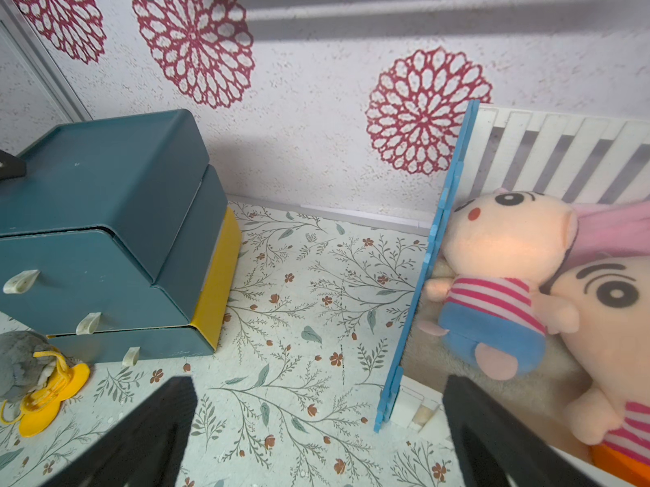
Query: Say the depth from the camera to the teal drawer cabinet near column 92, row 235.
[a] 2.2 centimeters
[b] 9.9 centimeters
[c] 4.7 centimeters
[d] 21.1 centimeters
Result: [d]
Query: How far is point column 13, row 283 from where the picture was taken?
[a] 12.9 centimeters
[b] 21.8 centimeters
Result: [b]
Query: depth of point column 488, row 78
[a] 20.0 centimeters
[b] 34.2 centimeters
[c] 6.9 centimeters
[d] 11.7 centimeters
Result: [b]
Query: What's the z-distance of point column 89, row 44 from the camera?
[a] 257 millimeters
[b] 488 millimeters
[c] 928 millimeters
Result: [b]
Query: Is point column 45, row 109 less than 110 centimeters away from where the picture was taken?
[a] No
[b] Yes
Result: [b]
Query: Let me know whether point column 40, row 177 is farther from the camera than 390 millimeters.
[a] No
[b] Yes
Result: [a]
